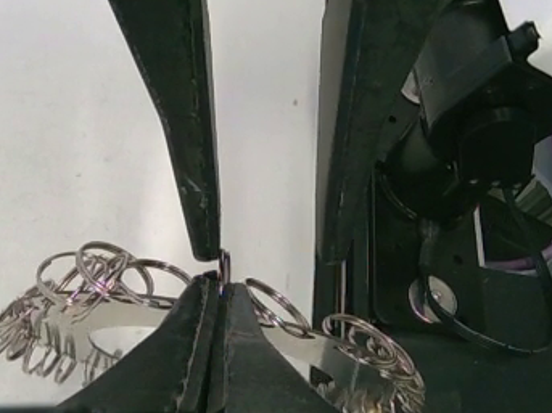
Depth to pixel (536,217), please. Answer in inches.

About 17.0 inches.

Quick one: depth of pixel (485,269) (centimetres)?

About 40.1 centimetres.

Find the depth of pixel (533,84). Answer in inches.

About 11.1 inches.

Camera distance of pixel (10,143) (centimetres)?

About 36.3 centimetres.

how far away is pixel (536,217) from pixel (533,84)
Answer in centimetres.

About 17.4 centimetres.

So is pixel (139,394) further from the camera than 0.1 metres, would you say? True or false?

False.

